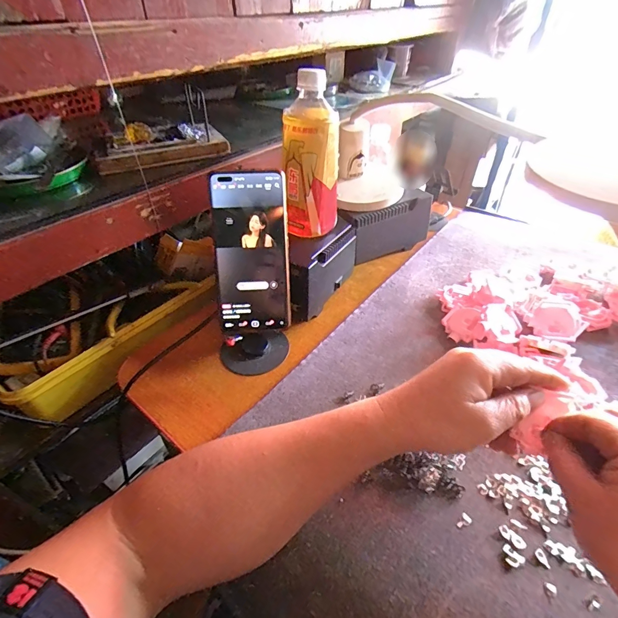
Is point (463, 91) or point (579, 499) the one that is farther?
point (463, 91)

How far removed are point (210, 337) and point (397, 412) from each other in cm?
26.1

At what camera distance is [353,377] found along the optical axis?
0.408 meters

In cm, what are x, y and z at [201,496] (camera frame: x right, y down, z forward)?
(-7.4, 12.9, 24.8)

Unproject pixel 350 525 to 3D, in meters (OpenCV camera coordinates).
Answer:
(0.033, 0.173, 0.289)

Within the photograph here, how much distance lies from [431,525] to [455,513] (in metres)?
0.024

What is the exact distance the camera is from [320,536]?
285 mm

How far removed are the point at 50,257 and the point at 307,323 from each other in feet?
0.944

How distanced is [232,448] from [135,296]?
0.319m

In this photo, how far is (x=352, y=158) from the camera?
559mm

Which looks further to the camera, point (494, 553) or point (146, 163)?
point (146, 163)

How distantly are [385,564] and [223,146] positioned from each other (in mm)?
454

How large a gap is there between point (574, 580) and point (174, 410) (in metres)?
0.367

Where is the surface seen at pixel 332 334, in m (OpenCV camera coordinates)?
(0.030, 0.032, 0.458)

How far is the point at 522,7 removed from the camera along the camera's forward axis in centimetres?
79.6

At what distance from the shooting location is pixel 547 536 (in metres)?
0.283

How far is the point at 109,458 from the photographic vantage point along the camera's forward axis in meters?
0.486

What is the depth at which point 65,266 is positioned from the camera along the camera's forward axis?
1.166 feet

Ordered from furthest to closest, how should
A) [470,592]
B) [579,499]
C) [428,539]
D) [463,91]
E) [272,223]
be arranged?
[463,91]
[272,223]
[428,539]
[470,592]
[579,499]

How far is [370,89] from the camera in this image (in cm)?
75.0

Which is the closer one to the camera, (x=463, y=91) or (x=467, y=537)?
(x=467, y=537)

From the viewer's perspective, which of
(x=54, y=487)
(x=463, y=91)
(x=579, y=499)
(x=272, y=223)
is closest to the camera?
(x=579, y=499)

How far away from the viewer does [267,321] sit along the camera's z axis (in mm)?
391
